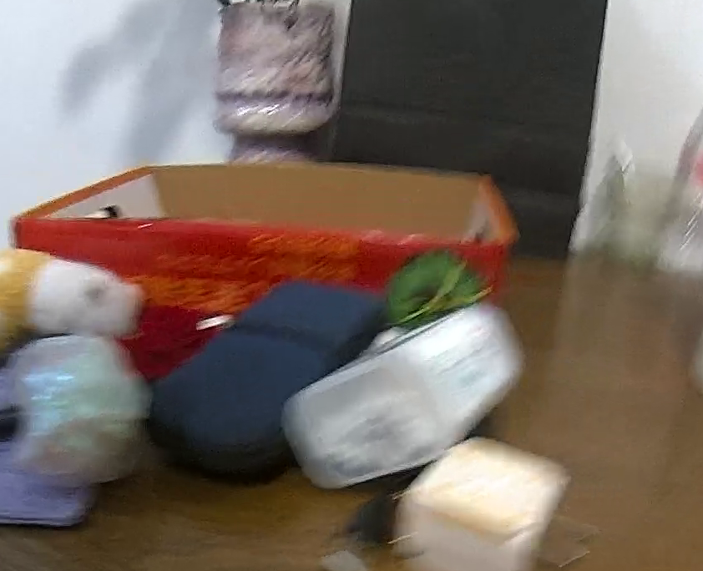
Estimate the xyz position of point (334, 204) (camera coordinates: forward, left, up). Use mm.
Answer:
(562, 16, 74)

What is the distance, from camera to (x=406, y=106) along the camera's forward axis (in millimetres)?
587

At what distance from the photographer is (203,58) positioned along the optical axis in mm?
751

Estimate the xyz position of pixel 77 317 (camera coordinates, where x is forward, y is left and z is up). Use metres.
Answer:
(0.322, 0.151, -0.011)

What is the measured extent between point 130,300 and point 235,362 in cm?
11.5

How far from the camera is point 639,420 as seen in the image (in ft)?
0.984

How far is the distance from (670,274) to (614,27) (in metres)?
0.275

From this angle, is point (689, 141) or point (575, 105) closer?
point (575, 105)

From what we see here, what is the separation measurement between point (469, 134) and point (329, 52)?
0.184 metres

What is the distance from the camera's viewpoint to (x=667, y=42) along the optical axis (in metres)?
0.570

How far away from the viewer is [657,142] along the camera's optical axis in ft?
1.989

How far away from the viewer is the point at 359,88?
59.5 centimetres

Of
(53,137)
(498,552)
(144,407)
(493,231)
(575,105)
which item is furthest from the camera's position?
(53,137)

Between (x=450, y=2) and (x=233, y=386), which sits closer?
(x=233, y=386)

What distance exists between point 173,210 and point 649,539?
0.507 m

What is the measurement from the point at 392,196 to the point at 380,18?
18.6 centimetres

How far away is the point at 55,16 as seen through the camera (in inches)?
31.50

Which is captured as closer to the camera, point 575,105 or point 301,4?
point 575,105

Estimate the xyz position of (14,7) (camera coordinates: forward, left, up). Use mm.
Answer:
(815, 526, 476)

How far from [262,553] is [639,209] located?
1.776 feet

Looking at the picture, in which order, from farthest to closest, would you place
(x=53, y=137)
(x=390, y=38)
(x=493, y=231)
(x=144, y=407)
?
(x=53, y=137), (x=390, y=38), (x=493, y=231), (x=144, y=407)

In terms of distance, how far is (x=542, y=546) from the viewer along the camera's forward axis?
0.674ft

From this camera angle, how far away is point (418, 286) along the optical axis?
350mm
